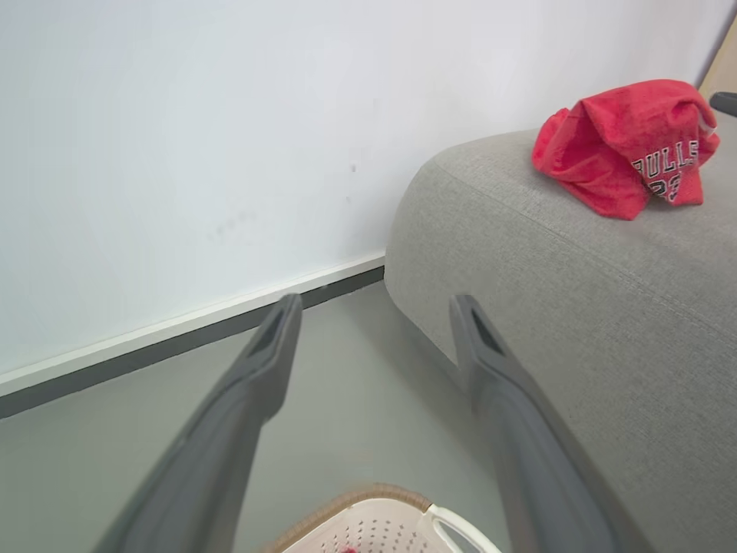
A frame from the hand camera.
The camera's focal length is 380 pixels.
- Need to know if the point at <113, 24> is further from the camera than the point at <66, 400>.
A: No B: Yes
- A
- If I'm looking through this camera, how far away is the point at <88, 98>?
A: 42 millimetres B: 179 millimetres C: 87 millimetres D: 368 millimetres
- D
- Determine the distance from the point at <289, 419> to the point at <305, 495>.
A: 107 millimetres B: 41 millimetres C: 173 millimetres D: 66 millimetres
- A
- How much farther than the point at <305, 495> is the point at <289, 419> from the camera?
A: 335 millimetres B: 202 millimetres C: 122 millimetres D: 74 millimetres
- D
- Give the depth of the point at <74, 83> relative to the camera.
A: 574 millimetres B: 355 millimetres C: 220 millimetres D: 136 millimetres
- B
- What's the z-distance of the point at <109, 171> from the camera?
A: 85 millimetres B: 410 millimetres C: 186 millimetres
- B
